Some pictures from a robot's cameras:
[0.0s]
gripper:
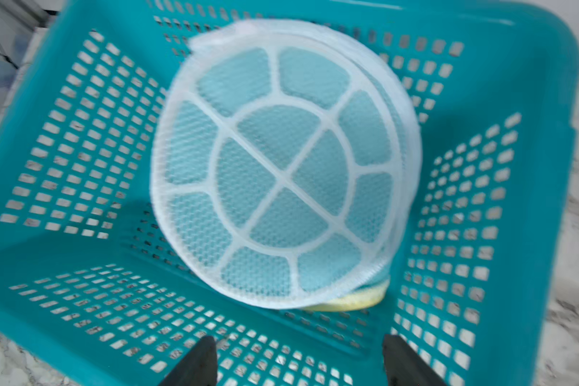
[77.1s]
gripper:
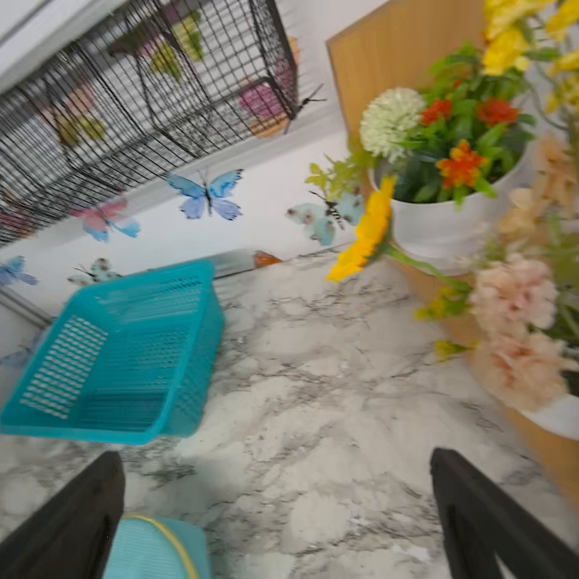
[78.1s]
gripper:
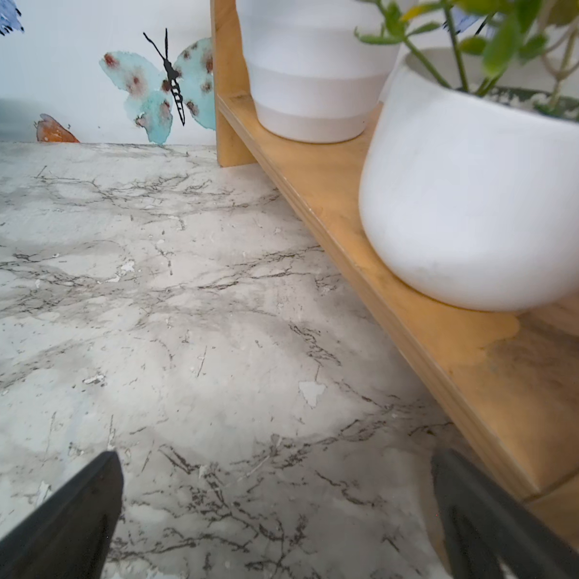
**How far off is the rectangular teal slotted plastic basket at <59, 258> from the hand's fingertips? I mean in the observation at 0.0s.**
226 millimeters

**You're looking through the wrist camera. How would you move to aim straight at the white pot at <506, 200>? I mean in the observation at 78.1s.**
75 millimeters to the right, 65 millimeters up

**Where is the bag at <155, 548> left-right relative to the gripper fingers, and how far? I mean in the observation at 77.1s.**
104 millimeters to the left

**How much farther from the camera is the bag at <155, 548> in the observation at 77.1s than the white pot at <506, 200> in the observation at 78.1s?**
187 millimeters

